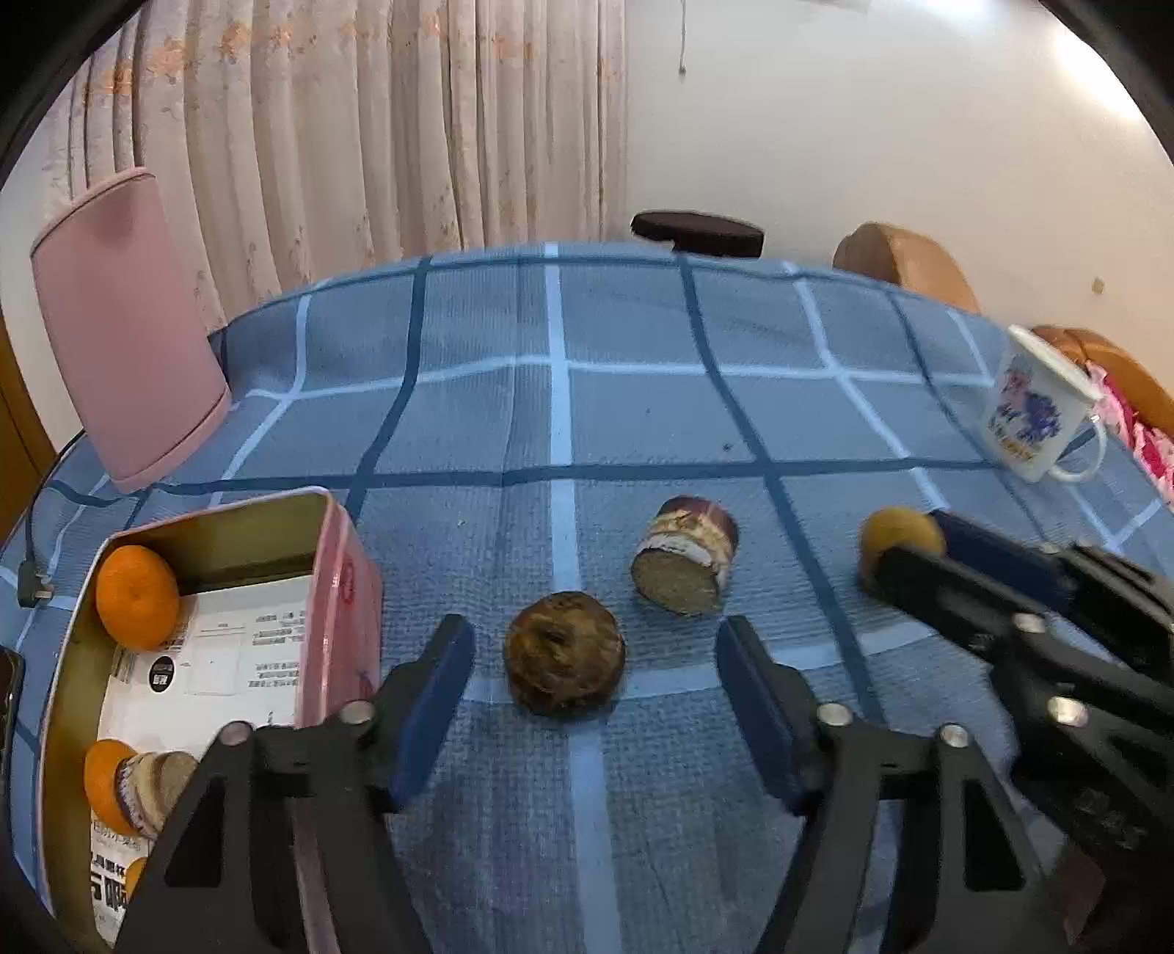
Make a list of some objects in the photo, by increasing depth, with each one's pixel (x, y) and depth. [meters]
1. brown round fruit: [564, 652]; 0.128 m
2. small brown cylinder: [682, 563]; 0.146 m
3. brown chair: [904, 258]; 0.933 m
4. dark round stool: [694, 232]; 1.637 m

